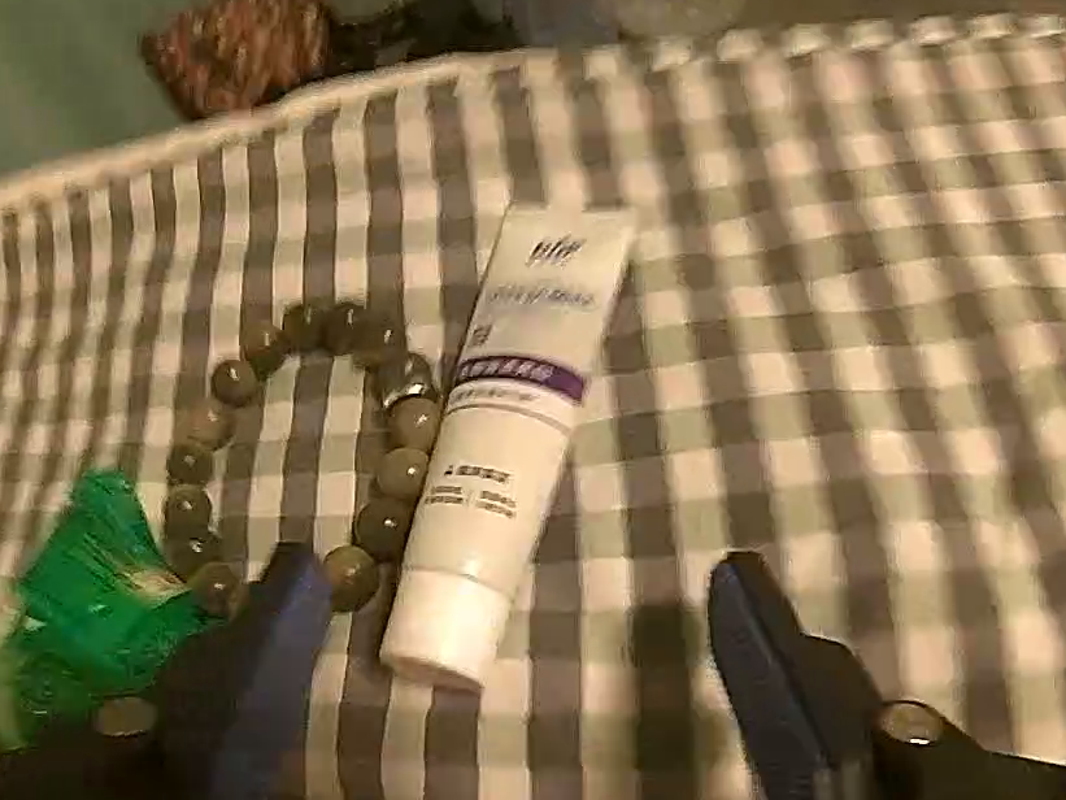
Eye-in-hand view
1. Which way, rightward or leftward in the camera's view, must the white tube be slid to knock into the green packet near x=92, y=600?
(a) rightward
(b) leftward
(b) leftward
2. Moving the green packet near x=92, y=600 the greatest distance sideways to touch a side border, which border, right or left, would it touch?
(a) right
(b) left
(a) right
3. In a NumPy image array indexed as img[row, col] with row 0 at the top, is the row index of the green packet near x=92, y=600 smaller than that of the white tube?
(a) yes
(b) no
(b) no
